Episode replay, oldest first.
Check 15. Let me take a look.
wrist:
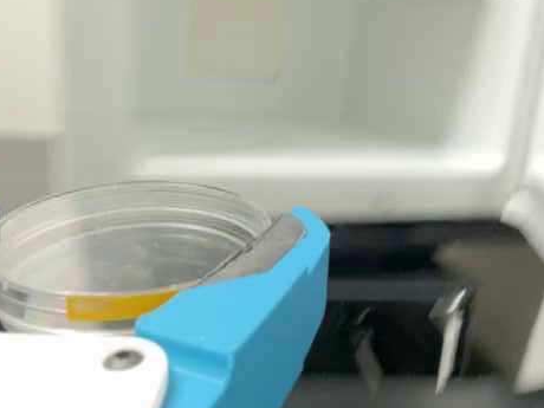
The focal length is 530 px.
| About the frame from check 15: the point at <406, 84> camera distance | 0.483 m |
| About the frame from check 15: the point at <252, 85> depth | 0.553 m |
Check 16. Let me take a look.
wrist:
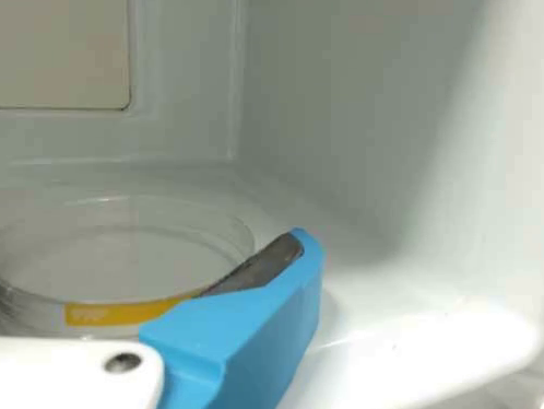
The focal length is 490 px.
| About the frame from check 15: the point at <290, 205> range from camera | 0.336 m |
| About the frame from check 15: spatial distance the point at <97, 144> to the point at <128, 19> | 0.069 m |
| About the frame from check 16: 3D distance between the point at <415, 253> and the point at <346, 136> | 0.071 m |
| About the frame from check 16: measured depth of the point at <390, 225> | 0.230 m |
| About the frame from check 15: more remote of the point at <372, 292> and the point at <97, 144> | The point at <372, 292> |
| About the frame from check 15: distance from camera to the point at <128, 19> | 0.276 m |
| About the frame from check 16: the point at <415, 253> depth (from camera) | 0.217 m |
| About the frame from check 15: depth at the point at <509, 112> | 0.374 m |
